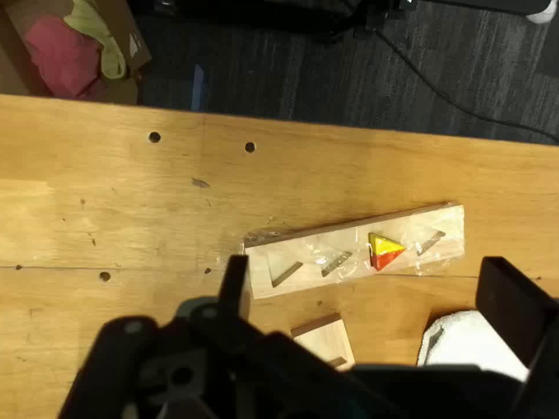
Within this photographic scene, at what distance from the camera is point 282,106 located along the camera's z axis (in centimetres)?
128.1

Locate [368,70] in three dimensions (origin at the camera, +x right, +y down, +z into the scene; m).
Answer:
(0.270, -0.420, 1.290)

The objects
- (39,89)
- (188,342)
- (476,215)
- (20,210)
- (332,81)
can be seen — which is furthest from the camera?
(332,81)

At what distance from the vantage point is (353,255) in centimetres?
40.1

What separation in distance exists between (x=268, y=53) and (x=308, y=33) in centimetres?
13.0

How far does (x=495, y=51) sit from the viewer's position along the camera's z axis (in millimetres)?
1342

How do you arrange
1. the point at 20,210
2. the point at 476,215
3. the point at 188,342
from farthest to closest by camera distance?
1. the point at 476,215
2. the point at 20,210
3. the point at 188,342

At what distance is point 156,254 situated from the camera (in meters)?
0.38

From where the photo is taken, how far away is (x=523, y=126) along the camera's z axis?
1.43 metres

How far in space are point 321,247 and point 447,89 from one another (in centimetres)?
115.2

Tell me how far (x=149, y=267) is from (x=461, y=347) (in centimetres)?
33.8

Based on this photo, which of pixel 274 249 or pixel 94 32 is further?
pixel 94 32

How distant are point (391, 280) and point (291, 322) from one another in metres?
0.11

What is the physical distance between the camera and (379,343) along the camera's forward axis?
452mm

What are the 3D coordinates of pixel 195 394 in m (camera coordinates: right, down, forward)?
(-0.022, 0.049, 0.113)

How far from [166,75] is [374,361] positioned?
1022 mm

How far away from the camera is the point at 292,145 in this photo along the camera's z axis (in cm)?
38.0

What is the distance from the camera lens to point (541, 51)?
1.37 meters

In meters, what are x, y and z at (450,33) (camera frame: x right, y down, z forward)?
(0.521, -0.538, 1.302)

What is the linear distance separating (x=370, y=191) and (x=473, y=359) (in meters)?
0.23

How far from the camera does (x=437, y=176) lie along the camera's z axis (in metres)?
0.41

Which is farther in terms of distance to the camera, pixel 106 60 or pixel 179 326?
pixel 106 60

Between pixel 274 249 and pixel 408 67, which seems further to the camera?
pixel 408 67
